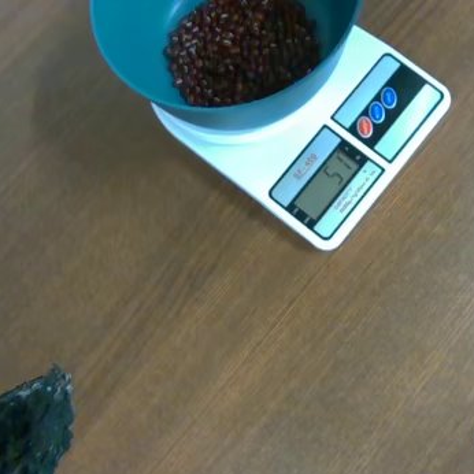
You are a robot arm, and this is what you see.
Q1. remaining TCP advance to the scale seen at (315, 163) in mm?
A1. It's 246mm.

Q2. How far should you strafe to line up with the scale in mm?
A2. 23mm to the right or so.

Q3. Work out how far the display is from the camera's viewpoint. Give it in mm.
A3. Close to 320mm.

